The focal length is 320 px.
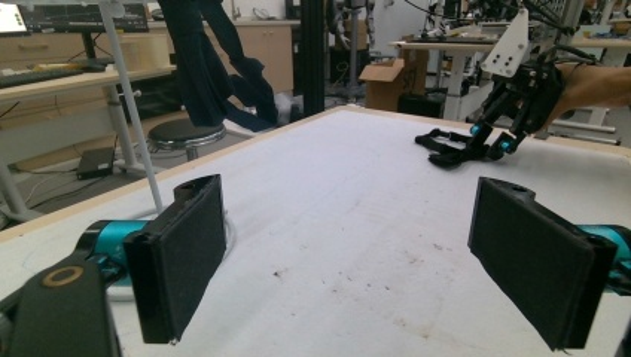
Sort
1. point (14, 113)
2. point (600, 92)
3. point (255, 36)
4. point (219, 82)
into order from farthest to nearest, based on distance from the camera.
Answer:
point (255, 36) > point (14, 113) > point (600, 92) > point (219, 82)

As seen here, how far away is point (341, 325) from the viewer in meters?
0.220

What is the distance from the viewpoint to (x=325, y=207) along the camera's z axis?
360 millimetres

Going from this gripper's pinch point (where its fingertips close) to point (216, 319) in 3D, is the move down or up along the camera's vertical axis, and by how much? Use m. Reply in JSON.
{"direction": "down", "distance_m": 0.092}

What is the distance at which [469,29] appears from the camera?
2223 mm

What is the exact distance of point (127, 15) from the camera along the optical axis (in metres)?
1.640

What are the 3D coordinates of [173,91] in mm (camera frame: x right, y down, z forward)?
(-1238, -755, 2799)

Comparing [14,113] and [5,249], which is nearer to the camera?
[5,249]

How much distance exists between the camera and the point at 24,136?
4.687ft

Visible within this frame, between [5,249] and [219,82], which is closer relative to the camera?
[219,82]

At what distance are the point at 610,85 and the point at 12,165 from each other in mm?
2840

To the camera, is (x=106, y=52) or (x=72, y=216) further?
(x=106, y=52)

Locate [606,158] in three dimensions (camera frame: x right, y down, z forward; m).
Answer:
(0.426, -0.029, 0.470)

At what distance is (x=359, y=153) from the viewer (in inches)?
19.67

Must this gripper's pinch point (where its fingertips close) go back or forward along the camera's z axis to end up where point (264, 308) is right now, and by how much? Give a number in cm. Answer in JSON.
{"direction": "forward", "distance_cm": 12.0}

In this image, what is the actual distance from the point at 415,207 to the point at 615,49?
311.1 centimetres

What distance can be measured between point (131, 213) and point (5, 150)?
153.1cm

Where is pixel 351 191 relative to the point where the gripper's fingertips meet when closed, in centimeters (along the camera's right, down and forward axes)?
(3.4, 0.8, 27.9)

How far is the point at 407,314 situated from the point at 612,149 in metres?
0.504

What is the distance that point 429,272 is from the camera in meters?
0.264

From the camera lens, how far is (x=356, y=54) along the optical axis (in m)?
3.597

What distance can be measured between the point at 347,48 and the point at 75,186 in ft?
9.640

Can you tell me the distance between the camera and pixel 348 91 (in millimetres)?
3648

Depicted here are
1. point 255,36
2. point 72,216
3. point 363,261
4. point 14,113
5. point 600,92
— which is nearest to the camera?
point 363,261

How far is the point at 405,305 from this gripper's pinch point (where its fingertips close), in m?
0.157

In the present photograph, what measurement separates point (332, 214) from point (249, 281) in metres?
0.120

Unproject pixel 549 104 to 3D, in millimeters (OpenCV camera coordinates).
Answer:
(298, -93, 408)
